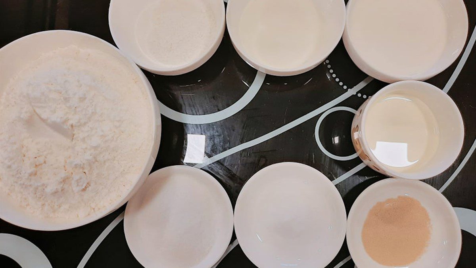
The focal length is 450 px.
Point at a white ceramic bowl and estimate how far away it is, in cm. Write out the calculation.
Position in the image: (442, 118)
Edges: (351, 135), (463, 125)
Size in the image = √((463 - 351)² + (135 - 125)²) = 112 px
Actual size ≈ 9.5 cm
Distance from the camera = focal length · actual size / size in the image = 450 · 9.5 / 112 = 38.2 cm
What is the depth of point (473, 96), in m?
0.419
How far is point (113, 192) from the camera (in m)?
0.362
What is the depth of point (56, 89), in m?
0.352
